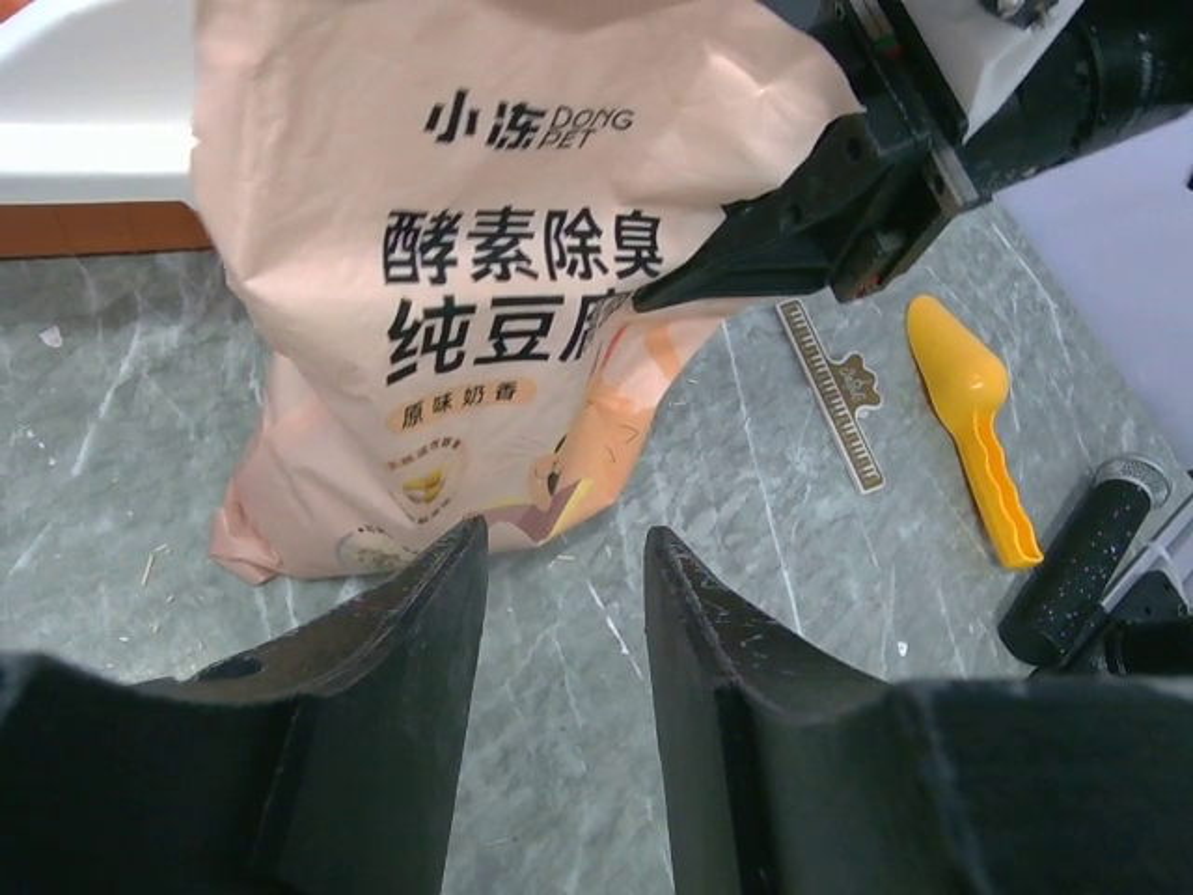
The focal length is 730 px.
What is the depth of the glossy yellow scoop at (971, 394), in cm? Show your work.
Actual size: about 22.1 cm
Opposite edges: (937, 299), (1034, 563)
Apparent size = sqrt((1034 - 937)^2 + (563 - 299)^2) = 281 px
Distance from the camera = focal length * actual size / apparent size = 730 * 22.1 / 281 = 57.4 cm
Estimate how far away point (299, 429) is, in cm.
25.4
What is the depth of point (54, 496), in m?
0.312
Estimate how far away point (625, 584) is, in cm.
40.5
